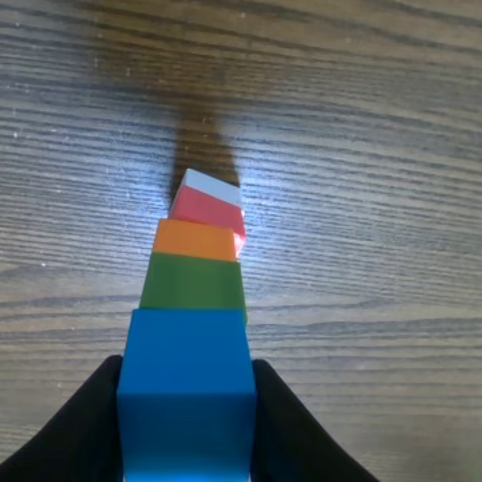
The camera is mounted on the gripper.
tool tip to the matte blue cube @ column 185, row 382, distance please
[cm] 1.9
